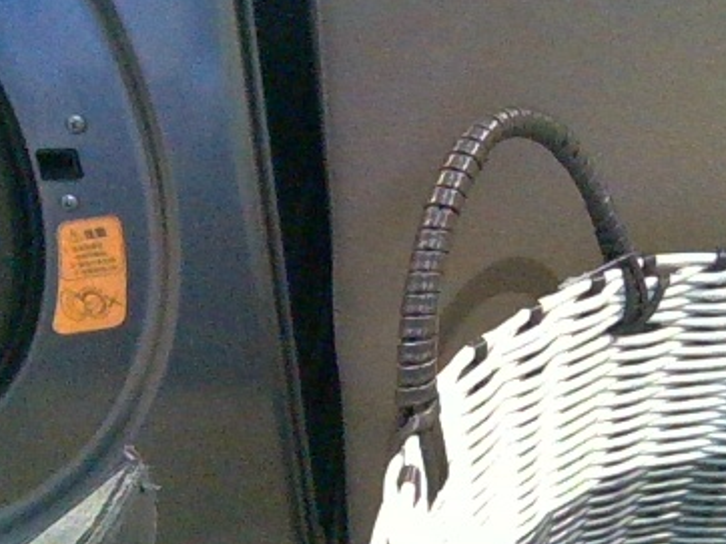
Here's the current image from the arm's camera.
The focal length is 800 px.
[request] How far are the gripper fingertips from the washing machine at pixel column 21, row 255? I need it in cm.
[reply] 35.3
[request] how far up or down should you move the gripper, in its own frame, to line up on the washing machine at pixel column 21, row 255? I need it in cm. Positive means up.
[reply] -11.0
